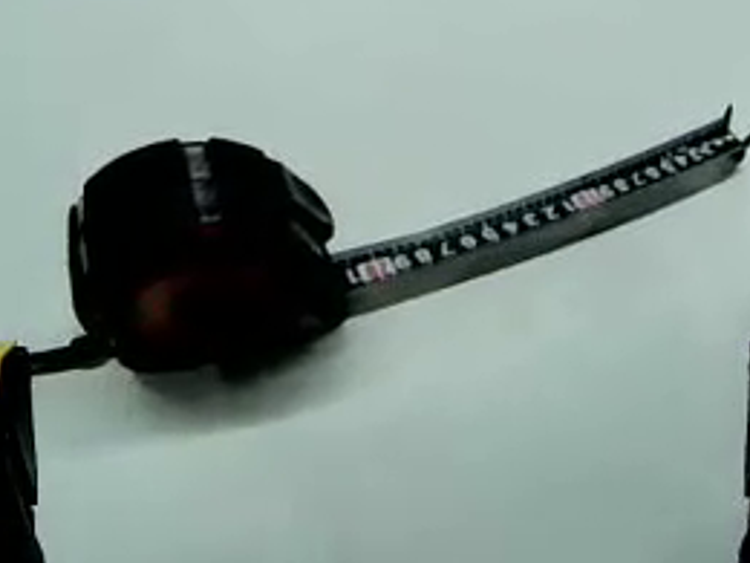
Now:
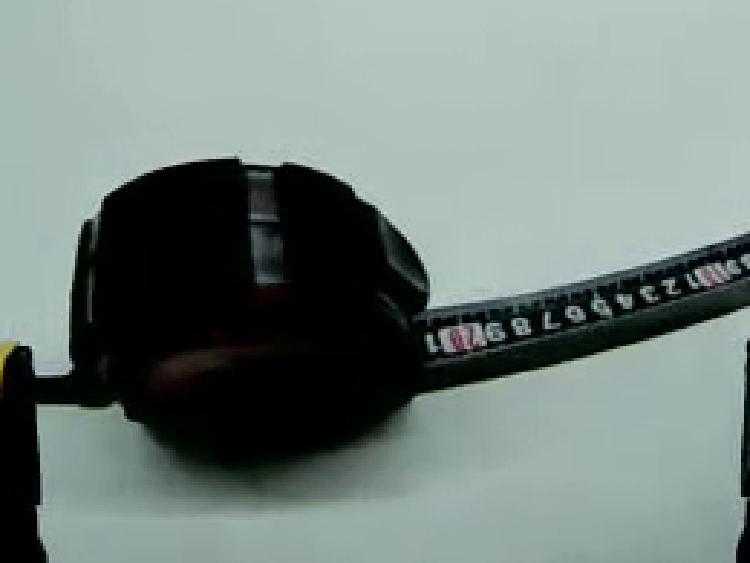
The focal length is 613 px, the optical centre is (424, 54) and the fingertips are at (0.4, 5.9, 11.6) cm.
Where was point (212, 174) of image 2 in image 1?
[159, 152]
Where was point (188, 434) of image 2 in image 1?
[165, 375]
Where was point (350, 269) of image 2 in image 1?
[269, 206]
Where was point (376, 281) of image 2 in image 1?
[288, 214]
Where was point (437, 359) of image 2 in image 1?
[357, 288]
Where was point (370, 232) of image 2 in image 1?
[278, 179]
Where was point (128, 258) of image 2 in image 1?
[106, 222]
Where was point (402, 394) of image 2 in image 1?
[331, 320]
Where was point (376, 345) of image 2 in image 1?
[298, 268]
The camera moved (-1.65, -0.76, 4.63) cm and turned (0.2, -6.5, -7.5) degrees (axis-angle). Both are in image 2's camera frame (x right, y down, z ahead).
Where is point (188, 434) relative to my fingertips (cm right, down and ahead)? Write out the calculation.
Same point in image 1: (165, 375)
Lens distortion: too large to triangulate
Depth ≈ 14.2 cm
Right of the camera ≈ -6.7 cm
Down from the camera ≈ 10.9 cm
From the fingertips = (right, down, depth) - fingertips = (-6.7, 10.9, 14.2) - (0.4, 5.9, 11.6) = (-7.1, 5.0, 2.6) cm
Is that point where the fingertips would close? no
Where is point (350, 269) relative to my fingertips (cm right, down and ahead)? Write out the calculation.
Same point in image 1: (269, 206)
Lens distortion: small
Corrected for the turn = (269, 206) rotated by (-0.2, 6.5, 7.5) degrees = (323, 188)
Shift in y = 188 - 269 = -81 px
Pixels from centre = 188 - 54 = 134 px
Depth = (focal length · move down - pixels from centre · move ahead) / shift = (613 · (-0.76) - 134 · 4.63) / (-81) = (-465.88 - 620.42) / (-81) = -1086.3 / (-81) = 13.4 cm
Right of the camera ≈ -1.7 cm
Down from the camera ≈ 5.0 cm
From the fingertips = (right, down, depth) - fingertips = (-1.7, 5.0, 13.4) - (0.4, 5.9, 11.6) = (-2.1, -0.9, 1.8) cm
Is that point where the fingertips would close? no
